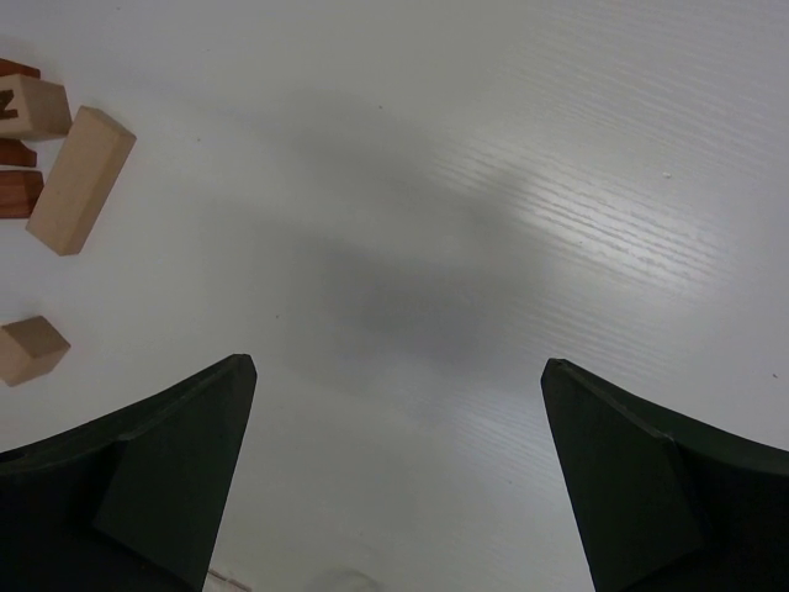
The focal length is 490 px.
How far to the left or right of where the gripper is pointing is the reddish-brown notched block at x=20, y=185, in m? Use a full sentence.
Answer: The left/right gap between the gripper fingers and the reddish-brown notched block at x=20, y=185 measures 0.232 m left.
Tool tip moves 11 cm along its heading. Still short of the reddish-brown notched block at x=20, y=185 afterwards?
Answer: Yes.
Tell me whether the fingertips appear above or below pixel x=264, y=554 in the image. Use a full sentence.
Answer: In the image, the fingertips are above pixel x=264, y=554.
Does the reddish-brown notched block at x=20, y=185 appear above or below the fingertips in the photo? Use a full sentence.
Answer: In the photo, the reddish-brown notched block at x=20, y=185 is above the fingertips.
